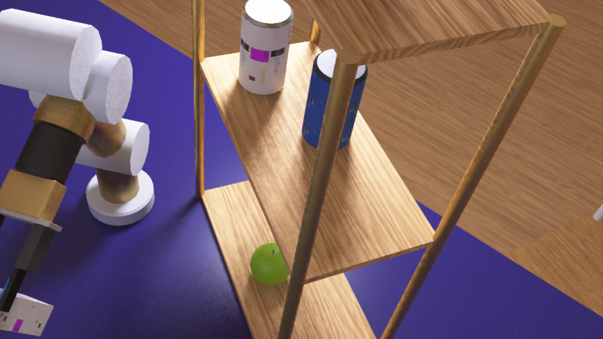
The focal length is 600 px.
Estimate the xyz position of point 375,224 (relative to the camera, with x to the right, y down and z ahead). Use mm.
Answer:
(88, 66, 716)

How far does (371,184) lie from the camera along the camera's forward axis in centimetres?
75.6

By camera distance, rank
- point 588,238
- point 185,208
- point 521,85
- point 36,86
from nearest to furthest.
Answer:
point 521,85 < point 36,86 < point 185,208 < point 588,238

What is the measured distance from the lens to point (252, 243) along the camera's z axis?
105.0cm

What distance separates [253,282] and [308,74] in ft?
1.185

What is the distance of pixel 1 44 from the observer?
0.651m

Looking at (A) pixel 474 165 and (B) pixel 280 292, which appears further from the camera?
(B) pixel 280 292

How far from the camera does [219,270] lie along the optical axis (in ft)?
3.347

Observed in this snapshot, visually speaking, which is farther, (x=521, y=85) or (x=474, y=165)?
(x=474, y=165)

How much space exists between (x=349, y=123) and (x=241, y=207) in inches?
15.98

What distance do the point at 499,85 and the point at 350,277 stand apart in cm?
204.6

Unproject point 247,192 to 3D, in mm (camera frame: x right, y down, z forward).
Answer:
(-100, 42, 1122)

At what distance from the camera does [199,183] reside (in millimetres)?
1078

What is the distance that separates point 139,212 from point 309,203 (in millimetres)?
592

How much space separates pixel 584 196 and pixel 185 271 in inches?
76.65

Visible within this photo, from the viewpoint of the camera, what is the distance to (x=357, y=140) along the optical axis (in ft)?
2.637

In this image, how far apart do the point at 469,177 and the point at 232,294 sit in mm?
514

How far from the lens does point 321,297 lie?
0.998 meters

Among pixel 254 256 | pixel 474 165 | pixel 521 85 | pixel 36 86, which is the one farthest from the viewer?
pixel 254 256

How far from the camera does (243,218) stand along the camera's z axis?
1083mm

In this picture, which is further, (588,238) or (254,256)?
(588,238)

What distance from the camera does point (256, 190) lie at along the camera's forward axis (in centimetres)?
72.8

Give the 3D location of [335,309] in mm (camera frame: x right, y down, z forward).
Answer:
(56, 231, 987)
